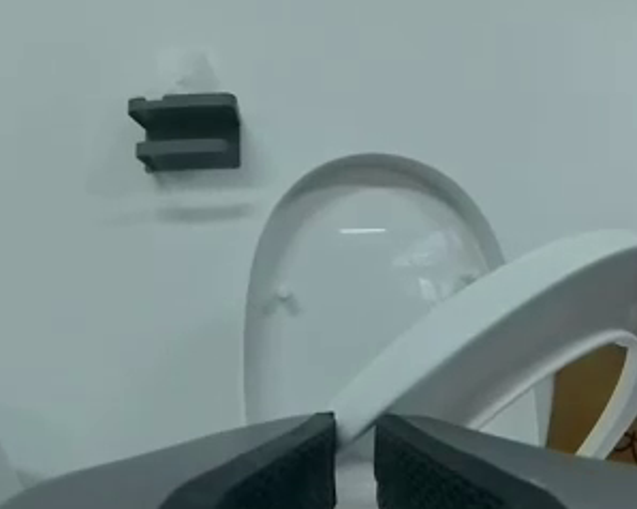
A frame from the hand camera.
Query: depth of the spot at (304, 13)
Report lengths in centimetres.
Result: ~55.7 centimetres
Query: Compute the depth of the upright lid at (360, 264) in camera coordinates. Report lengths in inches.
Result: ~15.6 inches
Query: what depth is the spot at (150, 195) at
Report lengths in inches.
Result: ~21.2 inches
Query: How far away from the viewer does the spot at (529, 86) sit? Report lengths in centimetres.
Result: ~62.4 centimetres
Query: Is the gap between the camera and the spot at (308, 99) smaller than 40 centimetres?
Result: no
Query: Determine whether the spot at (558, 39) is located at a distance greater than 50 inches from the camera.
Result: no
